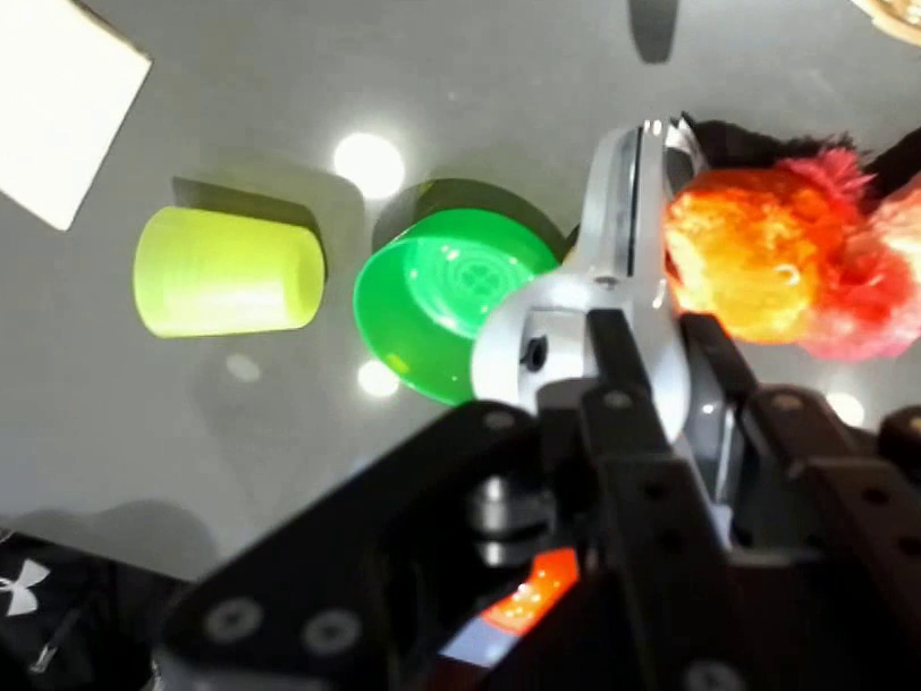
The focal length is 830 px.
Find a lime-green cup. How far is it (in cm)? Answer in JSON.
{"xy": [228, 269], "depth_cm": 44.8}
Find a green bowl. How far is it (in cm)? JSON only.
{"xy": [414, 331], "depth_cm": 49.2}
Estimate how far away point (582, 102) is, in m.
0.40
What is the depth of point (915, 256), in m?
0.33
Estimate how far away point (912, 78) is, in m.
0.35
